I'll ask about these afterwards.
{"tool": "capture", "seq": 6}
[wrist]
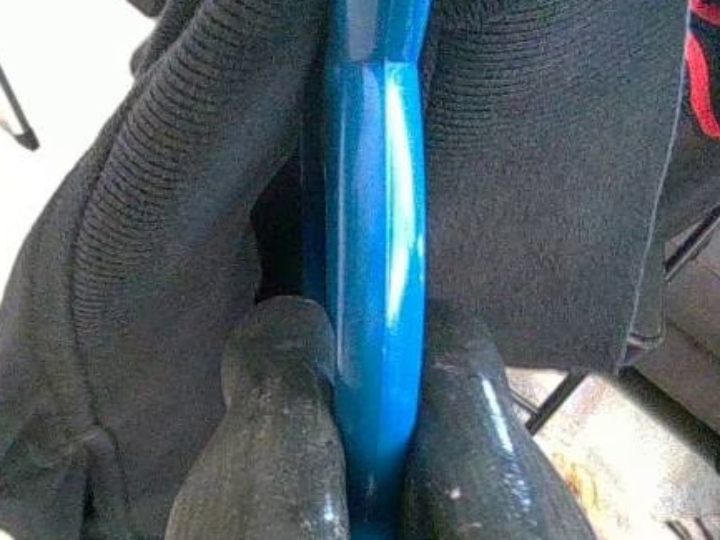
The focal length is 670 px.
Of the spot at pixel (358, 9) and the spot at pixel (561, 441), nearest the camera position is the spot at pixel (358, 9).
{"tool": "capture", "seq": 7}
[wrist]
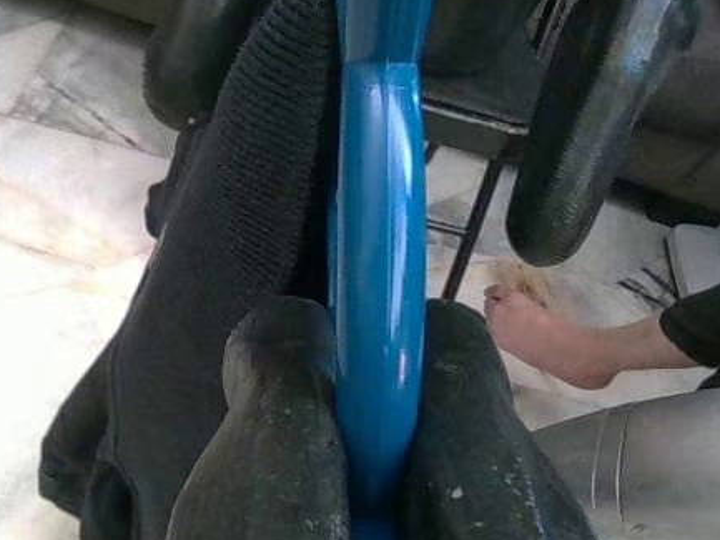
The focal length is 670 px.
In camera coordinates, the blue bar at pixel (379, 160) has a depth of 7.1 centimetres.
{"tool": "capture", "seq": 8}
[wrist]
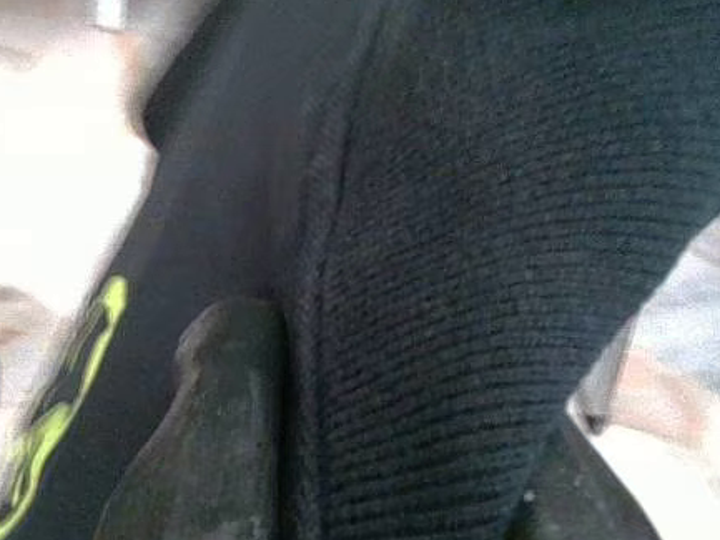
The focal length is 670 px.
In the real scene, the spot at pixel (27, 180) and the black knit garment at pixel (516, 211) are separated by 91.7 centimetres, point to point.
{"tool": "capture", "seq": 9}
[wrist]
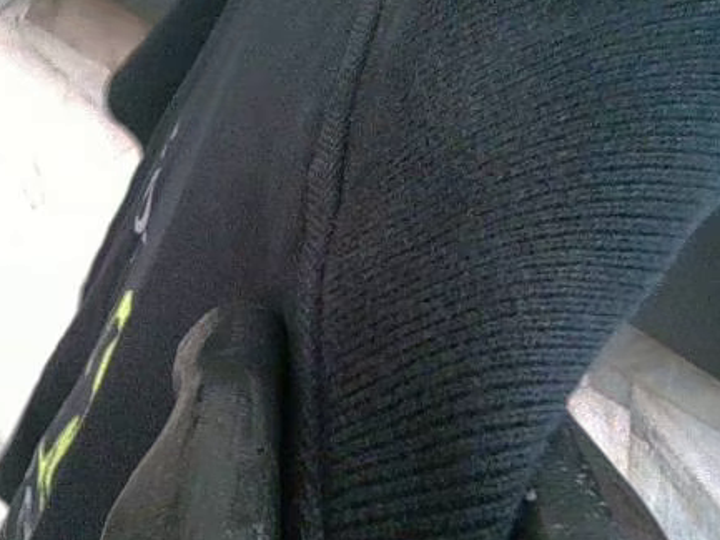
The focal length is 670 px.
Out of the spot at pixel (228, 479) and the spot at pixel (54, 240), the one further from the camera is the spot at pixel (54, 240).
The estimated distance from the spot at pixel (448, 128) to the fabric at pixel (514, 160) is 0.9 centimetres.
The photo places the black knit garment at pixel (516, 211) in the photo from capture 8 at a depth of 6.4 centimetres.
